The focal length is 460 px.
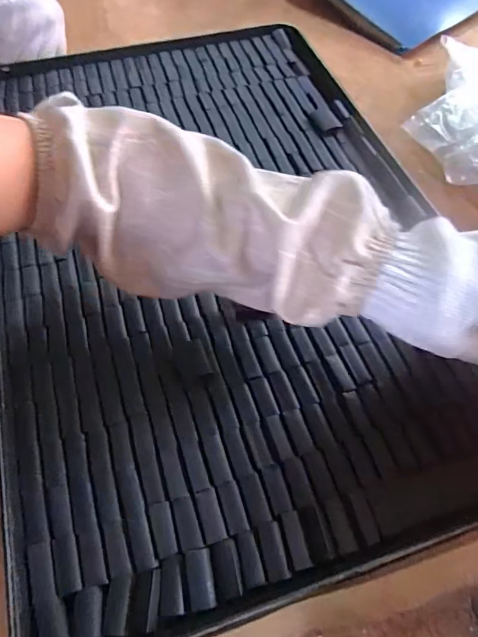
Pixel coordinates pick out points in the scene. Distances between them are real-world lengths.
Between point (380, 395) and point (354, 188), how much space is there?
0.522 feet

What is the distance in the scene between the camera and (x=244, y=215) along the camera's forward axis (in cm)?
26.0

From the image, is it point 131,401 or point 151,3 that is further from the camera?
point 151,3

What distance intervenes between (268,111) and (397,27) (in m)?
0.25

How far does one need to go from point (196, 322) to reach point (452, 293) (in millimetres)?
190

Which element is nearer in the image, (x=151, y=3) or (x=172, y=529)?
(x=172, y=529)

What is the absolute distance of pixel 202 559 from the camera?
0.937 feet

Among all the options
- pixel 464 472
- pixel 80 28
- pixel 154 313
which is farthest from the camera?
pixel 80 28

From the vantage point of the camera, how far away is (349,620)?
274mm

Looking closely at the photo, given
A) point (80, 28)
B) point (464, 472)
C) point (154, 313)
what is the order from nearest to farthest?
point (464, 472), point (154, 313), point (80, 28)

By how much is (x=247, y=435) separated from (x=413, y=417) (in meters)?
0.12

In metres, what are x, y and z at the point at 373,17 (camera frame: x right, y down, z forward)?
(0.178, -0.401, 0.606)

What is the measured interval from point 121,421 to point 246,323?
0.394 feet

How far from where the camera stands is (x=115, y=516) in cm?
29.8

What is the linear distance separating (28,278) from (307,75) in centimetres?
40.0

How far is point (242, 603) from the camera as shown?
27.5cm

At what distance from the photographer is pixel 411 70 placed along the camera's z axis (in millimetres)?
588

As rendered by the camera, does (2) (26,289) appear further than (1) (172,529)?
Yes

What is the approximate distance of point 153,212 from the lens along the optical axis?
0.28m

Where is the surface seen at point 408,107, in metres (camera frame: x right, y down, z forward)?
(0.203, -0.256, 0.554)

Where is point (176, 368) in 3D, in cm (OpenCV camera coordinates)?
(-4.8, 3.7, 35.0)

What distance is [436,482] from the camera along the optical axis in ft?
1.04

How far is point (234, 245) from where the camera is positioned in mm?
267
